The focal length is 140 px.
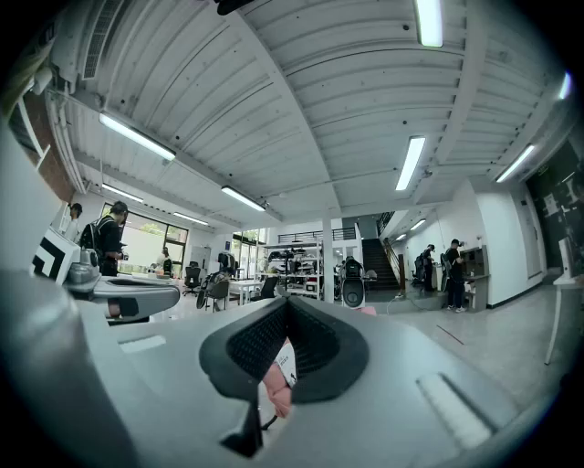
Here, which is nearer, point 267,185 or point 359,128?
point 359,128

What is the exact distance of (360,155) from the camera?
1945 mm

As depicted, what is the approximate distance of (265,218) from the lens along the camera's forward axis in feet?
15.27

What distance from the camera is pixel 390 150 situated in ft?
5.66

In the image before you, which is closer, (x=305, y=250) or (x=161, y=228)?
(x=305, y=250)

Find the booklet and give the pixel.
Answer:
(286, 362)

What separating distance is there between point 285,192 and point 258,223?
7.855ft

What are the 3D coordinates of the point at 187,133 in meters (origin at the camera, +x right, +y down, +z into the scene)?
(-1.487, -1.406, 1.502)

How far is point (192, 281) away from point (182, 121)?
14.809ft

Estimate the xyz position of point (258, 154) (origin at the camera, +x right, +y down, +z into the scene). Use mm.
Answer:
(-499, -1216, 2047)

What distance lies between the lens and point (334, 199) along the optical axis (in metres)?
3.03

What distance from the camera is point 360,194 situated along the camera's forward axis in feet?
9.95

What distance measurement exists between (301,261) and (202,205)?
330.9cm

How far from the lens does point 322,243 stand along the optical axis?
3.69 m

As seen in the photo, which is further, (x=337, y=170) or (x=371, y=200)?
(x=371, y=200)

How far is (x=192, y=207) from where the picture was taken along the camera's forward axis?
3684 millimetres

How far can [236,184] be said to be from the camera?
2.81 metres

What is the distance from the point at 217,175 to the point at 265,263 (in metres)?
2.66
